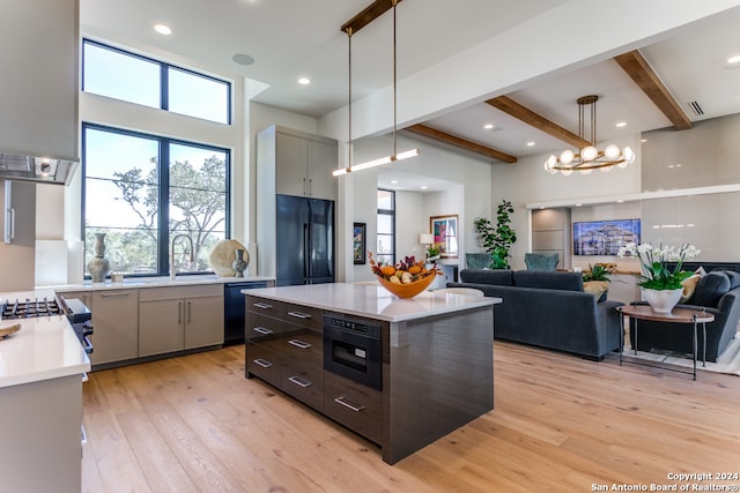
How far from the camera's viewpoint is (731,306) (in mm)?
3637

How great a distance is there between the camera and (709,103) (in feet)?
17.5

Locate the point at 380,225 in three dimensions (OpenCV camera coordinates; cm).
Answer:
(27, -51, 911)

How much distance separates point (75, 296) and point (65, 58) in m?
2.56

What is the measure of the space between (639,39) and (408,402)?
299cm

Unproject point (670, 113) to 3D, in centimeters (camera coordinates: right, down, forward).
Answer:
(438, -194, 543)

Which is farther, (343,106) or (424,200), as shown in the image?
(424,200)

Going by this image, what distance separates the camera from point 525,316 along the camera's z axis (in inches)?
171

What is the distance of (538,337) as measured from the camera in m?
4.25

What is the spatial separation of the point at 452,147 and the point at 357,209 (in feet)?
9.16

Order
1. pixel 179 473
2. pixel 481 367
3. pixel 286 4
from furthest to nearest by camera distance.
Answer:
pixel 286 4
pixel 481 367
pixel 179 473

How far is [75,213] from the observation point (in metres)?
3.97

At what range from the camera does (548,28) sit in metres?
3.12

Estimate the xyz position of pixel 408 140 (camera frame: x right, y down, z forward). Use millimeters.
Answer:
(697, -1915, 6691)

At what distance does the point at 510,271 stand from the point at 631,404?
2004mm

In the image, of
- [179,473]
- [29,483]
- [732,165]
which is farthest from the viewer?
[732,165]

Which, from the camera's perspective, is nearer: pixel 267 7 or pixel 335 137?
pixel 267 7

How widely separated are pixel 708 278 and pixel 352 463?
4173 mm

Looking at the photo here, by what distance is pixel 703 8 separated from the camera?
7.88 feet

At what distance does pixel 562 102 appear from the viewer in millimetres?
5219

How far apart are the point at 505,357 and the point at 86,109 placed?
530cm

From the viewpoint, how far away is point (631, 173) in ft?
22.1

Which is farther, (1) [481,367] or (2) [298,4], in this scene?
(2) [298,4]
